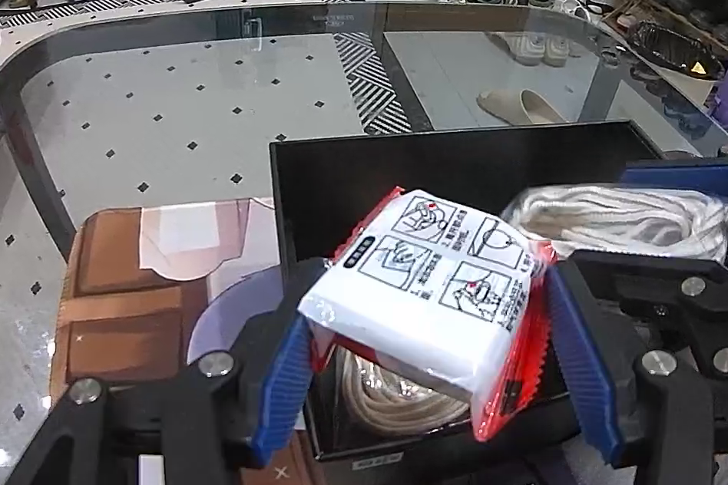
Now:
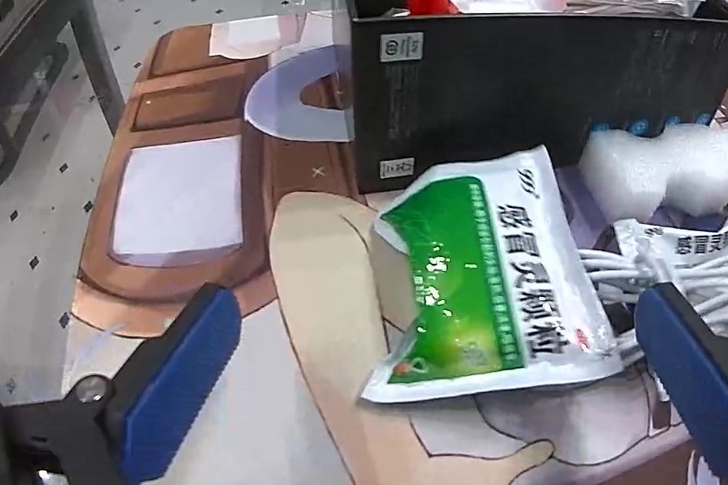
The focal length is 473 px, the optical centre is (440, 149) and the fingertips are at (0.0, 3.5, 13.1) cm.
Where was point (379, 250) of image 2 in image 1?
out of view
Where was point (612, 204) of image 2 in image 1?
out of view
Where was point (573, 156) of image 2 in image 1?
[557, 442]
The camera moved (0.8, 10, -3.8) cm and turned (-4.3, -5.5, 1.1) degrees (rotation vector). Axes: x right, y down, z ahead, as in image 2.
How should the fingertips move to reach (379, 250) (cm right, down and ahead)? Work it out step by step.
Same point in image 1: out of view, so can't triangulate
Depth ~ 16.4 cm
Right of the camera = (x - centre x) * depth / focal length = (379 - 440) * 16.4 / 473 = -2.1 cm
Down from the camera = (y - centre y) * depth / focal length = (250 - 149) * 16.4 / 473 = 3.5 cm
From the fingertips = (right, down, depth) - fingertips = (-2.1, 3.5, 16.4) - (0.0, 3.5, 13.1) = (-2.1, 0.0, 3.3) cm
Would the fingertips close on that exact spot? no
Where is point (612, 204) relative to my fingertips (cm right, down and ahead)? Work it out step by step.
Same point in image 1: out of view, so can't triangulate
Depth ~ 17.4 cm
Right of the camera ~ 6.7 cm
Down from the camera ~ 2.1 cm
From the fingertips = (right, down, depth) - fingertips = (6.7, 2.1, 17.4) - (0.0, 3.5, 13.1) = (6.7, -1.4, 4.3) cm
Would the fingertips close on that exact spot? no
